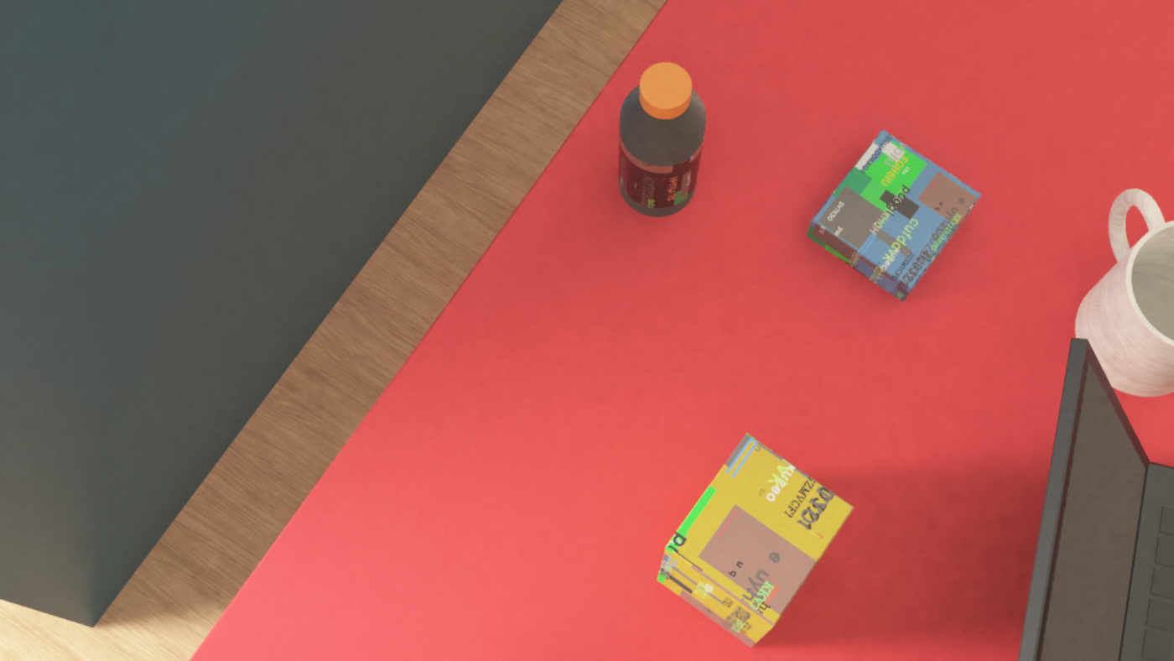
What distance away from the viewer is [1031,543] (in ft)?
2.779

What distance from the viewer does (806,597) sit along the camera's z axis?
0.838 meters

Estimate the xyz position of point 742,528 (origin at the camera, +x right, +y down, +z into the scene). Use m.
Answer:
(0.082, 0.104, 0.728)

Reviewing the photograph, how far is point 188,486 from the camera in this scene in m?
1.625

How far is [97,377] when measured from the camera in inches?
50.66

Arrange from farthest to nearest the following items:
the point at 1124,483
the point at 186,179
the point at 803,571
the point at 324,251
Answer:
the point at 324,251
the point at 186,179
the point at 1124,483
the point at 803,571

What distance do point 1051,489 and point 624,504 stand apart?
274 millimetres

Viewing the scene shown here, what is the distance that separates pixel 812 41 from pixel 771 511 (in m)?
0.375

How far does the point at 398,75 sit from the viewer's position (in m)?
1.516

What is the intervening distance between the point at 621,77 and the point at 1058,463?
415mm

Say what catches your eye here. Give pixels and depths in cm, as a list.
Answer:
- bottle (661, 142): 82.1 cm

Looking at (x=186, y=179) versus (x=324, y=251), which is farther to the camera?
(x=324, y=251)

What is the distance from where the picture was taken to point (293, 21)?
4.091 ft

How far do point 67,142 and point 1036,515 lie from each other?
2.425 ft

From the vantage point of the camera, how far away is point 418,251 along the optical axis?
1746 millimetres

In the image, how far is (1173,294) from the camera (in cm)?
89.2

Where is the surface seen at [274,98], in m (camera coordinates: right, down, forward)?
(-0.291, -0.216, 1.295)

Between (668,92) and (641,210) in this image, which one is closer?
(668,92)
